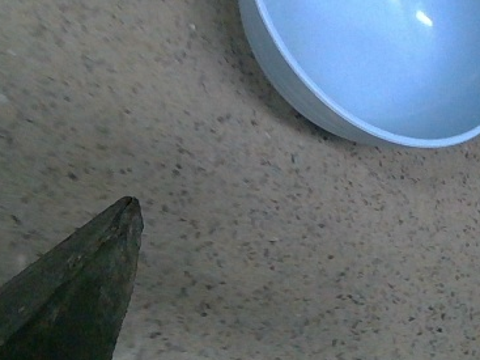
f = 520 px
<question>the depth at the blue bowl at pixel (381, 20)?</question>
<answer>10.9 inches</answer>
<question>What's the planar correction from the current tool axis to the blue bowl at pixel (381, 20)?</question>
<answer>right by 1.2 inches, down by 1.0 inches</answer>
